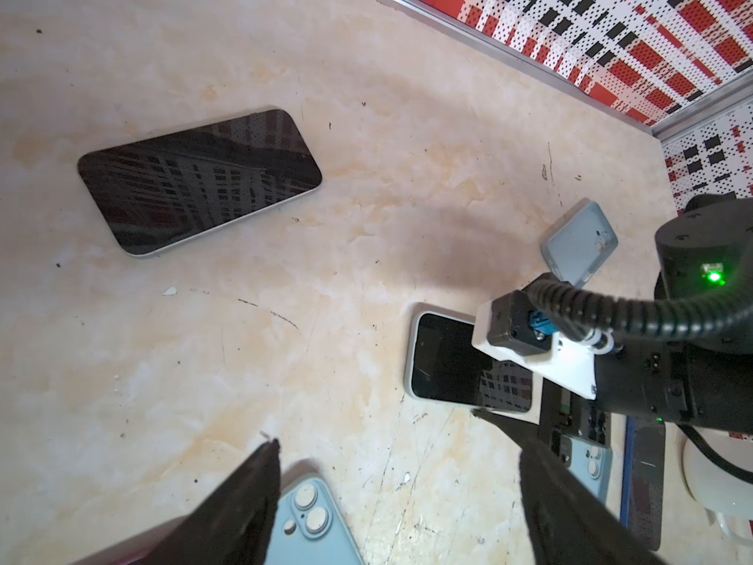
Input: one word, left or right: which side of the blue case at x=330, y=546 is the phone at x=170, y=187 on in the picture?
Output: left
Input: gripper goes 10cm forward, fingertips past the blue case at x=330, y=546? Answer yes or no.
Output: yes
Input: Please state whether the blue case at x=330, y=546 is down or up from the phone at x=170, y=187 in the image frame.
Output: down
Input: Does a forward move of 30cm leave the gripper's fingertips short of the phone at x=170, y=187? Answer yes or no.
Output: no
